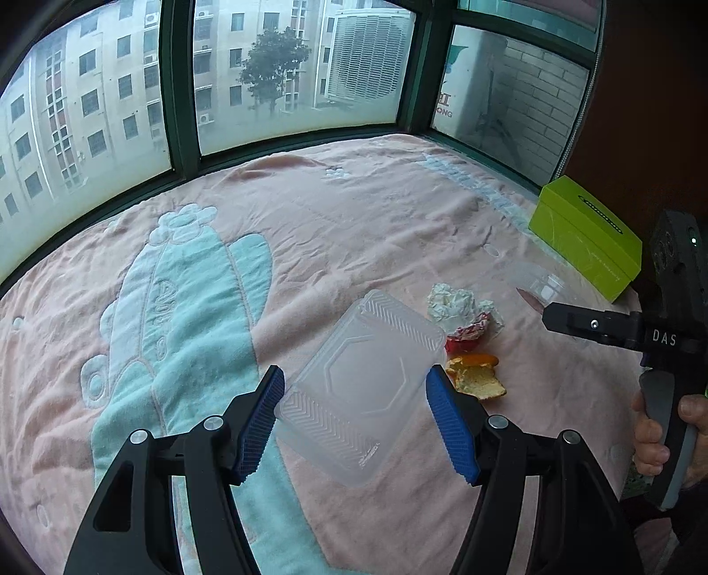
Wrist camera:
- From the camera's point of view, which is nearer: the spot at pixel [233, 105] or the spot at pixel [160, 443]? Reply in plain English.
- Comparing the spot at pixel [233, 105] and the spot at pixel [160, 443], the smaller distance from the camera belongs to the spot at pixel [160, 443].
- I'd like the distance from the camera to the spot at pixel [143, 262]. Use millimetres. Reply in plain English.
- From the look of it, the spot at pixel [143, 262] is 247 mm from the camera.
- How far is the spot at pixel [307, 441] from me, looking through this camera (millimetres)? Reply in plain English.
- The estimated depth of the spot at pixel [307, 441] from the camera is 99 mm.
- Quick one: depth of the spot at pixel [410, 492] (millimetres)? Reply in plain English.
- The spot at pixel [410, 492] has a depth from the camera of 144 mm.
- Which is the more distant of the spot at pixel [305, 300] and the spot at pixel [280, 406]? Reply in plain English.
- Comparing the spot at pixel [305, 300] with the spot at pixel [280, 406], the object at greater depth is the spot at pixel [305, 300].
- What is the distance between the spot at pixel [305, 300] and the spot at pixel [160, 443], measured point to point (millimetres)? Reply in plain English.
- A string stretched from the spot at pixel [305, 300] to the spot at pixel [160, 443] would measure 181 mm.
